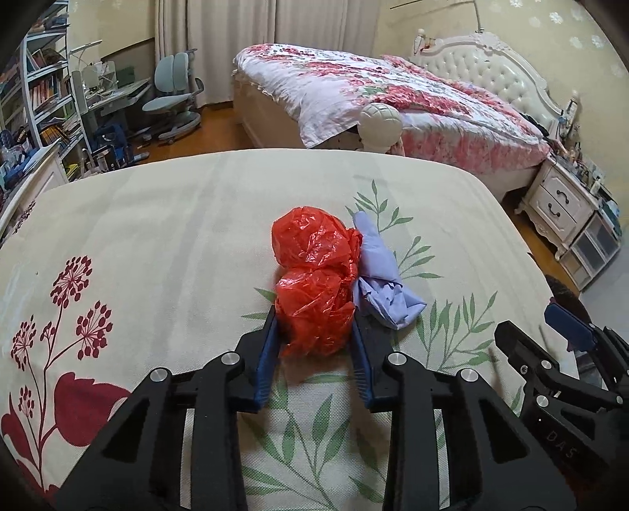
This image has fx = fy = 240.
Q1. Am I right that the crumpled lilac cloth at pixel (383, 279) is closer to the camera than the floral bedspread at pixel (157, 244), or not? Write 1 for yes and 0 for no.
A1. 1

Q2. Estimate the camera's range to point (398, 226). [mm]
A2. 179 mm

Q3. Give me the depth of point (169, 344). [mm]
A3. 107 mm

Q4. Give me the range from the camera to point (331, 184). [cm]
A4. 20.7 cm

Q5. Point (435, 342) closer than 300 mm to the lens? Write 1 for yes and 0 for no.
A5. 1

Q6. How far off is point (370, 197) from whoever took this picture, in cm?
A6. 20.0 cm

